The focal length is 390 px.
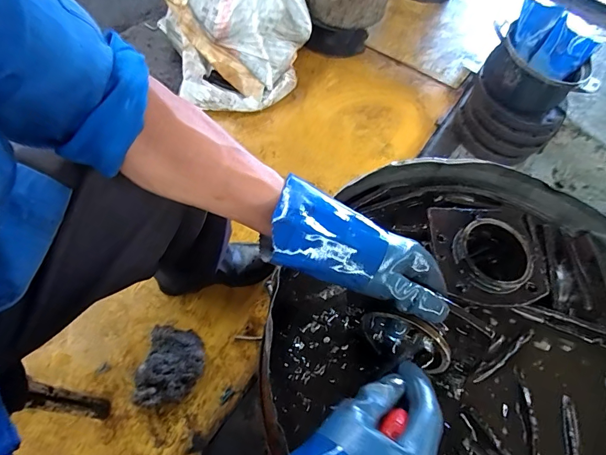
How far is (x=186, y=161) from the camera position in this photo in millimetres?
376

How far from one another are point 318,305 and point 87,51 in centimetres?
38.2

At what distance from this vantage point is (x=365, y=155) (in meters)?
1.22

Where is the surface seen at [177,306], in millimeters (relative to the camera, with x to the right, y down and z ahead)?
(-291, 182, 879)

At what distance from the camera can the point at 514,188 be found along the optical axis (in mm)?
654

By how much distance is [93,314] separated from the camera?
0.84 metres

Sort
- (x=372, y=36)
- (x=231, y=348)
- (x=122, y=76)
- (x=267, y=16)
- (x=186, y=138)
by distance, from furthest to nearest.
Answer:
(x=372, y=36), (x=267, y=16), (x=231, y=348), (x=186, y=138), (x=122, y=76)

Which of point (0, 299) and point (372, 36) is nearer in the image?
point (0, 299)

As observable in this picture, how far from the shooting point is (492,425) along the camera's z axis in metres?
0.47

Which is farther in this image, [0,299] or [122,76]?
[0,299]

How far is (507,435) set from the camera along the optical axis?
47.0 centimetres

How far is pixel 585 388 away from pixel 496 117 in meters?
0.81

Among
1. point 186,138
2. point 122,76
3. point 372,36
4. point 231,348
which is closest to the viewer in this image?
point 122,76

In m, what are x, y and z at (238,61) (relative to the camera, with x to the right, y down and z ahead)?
(-0.200, -0.506, 1.200)

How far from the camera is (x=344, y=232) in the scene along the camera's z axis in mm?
382

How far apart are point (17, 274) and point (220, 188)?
0.763 feet

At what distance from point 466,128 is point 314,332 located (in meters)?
0.96

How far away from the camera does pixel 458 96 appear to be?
139.7cm

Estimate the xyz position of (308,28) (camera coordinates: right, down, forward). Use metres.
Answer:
(0.016, -0.653, 1.301)

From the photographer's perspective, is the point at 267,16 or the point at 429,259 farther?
the point at 267,16

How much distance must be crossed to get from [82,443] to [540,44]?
142.3cm

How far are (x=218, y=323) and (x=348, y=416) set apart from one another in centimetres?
62.3

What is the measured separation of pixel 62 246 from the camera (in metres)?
0.43
